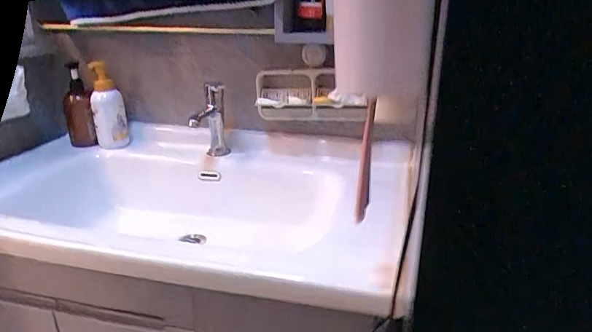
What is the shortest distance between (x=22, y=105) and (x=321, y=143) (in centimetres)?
71.9

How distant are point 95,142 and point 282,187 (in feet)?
1.625

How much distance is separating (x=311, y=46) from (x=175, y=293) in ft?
2.037

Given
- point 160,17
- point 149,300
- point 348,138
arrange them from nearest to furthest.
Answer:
point 149,300, point 348,138, point 160,17

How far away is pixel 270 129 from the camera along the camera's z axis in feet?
3.521

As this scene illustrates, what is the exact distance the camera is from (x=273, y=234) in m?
1.070

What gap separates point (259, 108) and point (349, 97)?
0.769 ft

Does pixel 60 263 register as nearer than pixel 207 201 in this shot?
Yes

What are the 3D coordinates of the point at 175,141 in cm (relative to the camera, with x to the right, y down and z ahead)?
(-32.5, -6.6, 118.2)

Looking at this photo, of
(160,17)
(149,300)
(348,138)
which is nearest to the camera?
(149,300)

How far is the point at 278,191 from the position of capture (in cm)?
106.1

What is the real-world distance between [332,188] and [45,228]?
0.582 metres

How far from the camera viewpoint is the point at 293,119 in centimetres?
103.2

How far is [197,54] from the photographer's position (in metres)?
1.085

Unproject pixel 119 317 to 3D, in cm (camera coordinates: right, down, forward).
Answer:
(-29.7, 25.5, 74.0)

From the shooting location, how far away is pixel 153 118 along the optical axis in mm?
1204

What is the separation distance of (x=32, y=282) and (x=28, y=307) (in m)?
0.062

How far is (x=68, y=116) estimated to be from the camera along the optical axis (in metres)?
1.111

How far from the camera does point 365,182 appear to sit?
40.86 inches

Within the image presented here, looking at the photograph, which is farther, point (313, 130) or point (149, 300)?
point (313, 130)

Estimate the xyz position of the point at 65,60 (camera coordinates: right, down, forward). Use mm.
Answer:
(-566, -260, 1077)

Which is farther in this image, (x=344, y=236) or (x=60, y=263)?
(x=344, y=236)

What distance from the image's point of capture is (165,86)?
46.24 inches
